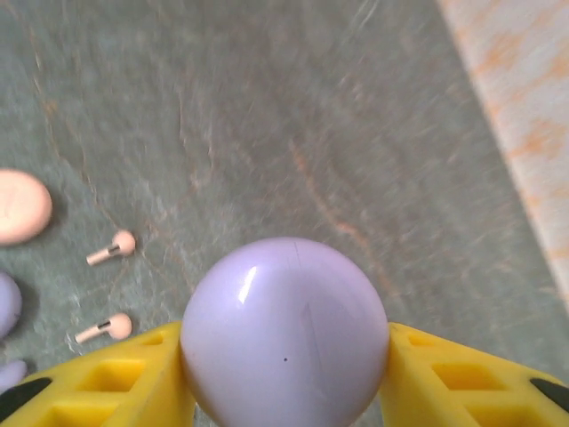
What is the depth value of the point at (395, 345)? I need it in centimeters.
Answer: 7.8
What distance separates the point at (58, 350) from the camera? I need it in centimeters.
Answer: 21.5
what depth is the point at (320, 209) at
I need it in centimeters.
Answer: 32.4
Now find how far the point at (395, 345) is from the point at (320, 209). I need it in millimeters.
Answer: 248
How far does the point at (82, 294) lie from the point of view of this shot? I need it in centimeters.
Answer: 23.1
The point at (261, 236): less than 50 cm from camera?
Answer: Yes
